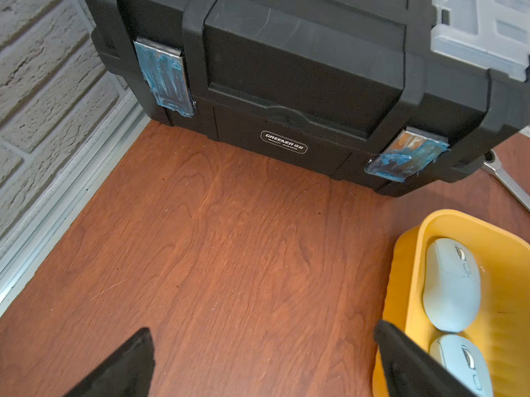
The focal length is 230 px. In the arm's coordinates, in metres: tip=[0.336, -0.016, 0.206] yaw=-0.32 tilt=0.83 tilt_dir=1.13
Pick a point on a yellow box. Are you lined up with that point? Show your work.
Yellow box: at (516, 261)
Where the gripper would land if it went straight down: (248, 301)
Offset right in the image ≈ 0.326 m
Offset up in the image ≈ 0.042 m
Image right, in the arm's axes = (cos(yaw), sin(yaw)) = (cos(-0.32), sin(-0.32)) = (0.949, -0.315)
Image up, in the arm's axes = (-sin(yaw), cos(yaw)) = (0.315, 0.949)
Move = offset right × image right + offset up × image up = 0.326 × (0.949, -0.315) + 0.042 × (0.315, 0.949) = (0.323, -0.063) m
Goal = tip + move = (0.336, -0.016) + (0.323, -0.063) = (0.659, -0.079) m
Length of the move = √(0.323² + (-0.063)²) = 0.329 m
Lined up (within 0.02 m)? 0.329 ≥ 0.02, so no
